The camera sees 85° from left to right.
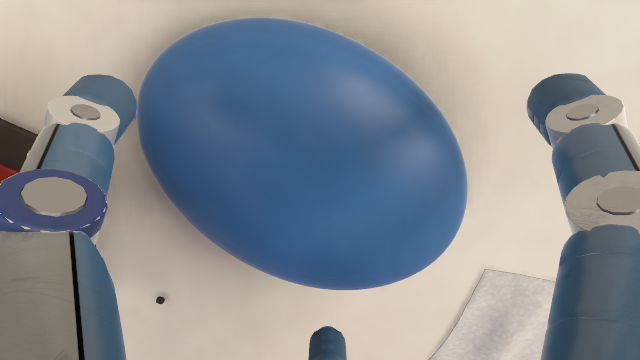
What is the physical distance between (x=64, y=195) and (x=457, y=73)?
17.0cm

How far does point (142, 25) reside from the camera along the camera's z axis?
0.168m

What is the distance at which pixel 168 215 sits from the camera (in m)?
0.228

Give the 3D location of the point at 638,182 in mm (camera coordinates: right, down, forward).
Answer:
(59, 0, 65)

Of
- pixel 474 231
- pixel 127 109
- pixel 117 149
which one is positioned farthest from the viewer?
pixel 474 231

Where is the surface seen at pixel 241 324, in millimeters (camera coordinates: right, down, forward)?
(-64, 118, 285)

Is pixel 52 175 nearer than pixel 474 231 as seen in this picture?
Yes

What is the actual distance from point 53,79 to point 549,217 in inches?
11.69

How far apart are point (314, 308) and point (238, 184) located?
0.160m

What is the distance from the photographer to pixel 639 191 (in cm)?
6.3

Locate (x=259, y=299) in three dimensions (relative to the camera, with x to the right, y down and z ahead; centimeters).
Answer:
(-4.6, 9.2, 26.8)

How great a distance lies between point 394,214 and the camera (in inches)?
5.75

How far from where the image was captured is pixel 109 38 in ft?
0.563

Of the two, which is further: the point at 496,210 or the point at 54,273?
the point at 496,210

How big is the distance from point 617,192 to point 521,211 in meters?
0.170

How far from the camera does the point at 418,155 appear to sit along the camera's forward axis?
13.7 centimetres

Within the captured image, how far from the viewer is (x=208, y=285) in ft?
0.859

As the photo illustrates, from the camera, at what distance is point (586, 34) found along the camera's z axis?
6.49 inches

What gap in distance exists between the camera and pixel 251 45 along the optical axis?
0.132m

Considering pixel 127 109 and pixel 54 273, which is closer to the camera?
pixel 54 273

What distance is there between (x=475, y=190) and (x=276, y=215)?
128 millimetres

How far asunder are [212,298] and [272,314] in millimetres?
48

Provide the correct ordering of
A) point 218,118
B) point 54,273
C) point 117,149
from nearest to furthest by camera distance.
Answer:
point 54,273, point 218,118, point 117,149
